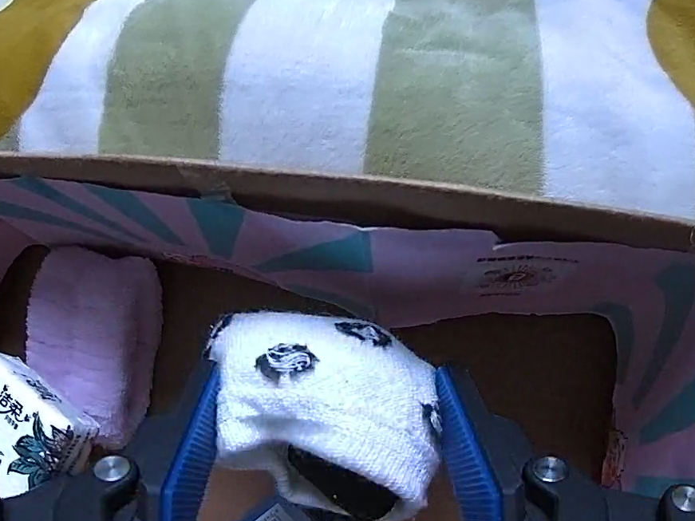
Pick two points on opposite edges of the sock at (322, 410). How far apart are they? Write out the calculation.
True span ≈ 5.1 cm
Opposite edges: (219, 391), (434, 432)
Span in pixels = √((434 - 219)² + (432 - 391)²) = 219 px
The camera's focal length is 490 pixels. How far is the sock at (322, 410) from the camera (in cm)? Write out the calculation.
Depth = focal length × true span / span in pixels = 490 × 5.1 / 219 = 11.4 cm
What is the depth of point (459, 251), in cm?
11.5
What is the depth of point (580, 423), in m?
0.163
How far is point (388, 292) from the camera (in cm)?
14.8
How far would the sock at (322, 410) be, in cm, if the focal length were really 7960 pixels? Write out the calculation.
Depth = focal length × true span / span in pixels = 7960 × 5.1 / 219 = 185.4 cm
